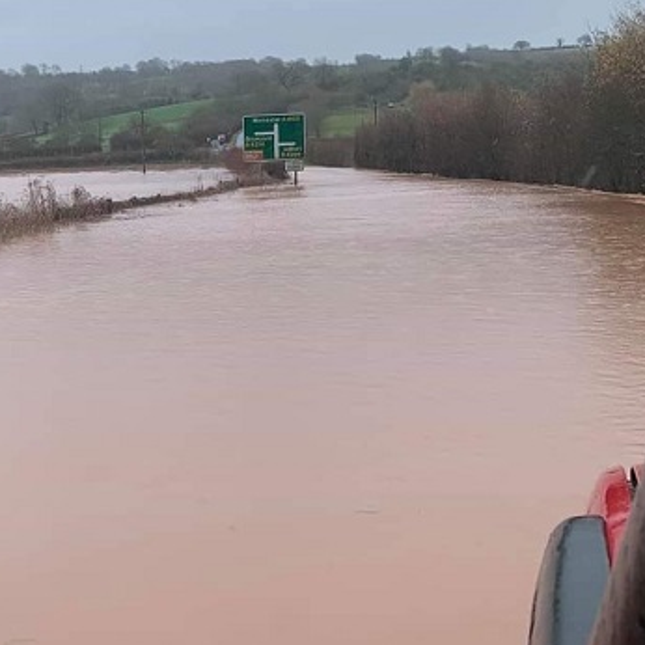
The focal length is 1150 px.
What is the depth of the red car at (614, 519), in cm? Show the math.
Edge pixels: (641, 465), (610, 562)
Real span ≈ 26.8 cm
Span in the image = √((641 - 610)² + (562 - 465)²) = 102 px
Depth = focal length × real span / span in the image = 1150 × 26.8 / 102 = 302.2 cm
